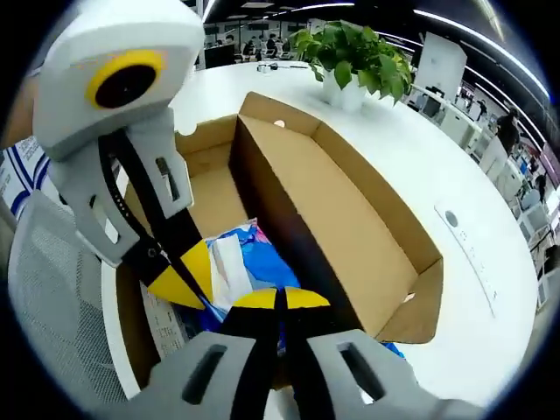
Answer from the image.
Seen from the camera, point (213, 121) lies at a depth of 22 centimetres.
The picture puts point (274, 94) at a depth of 55 centimetres.
Checking point (383, 64) against point (235, 304), the one with less depth is point (235, 304).
Given point (218, 229) and point (304, 293), the farther one from the lens is point (218, 229).
The distance between the lens and point (386, 232) is 20 centimetres.
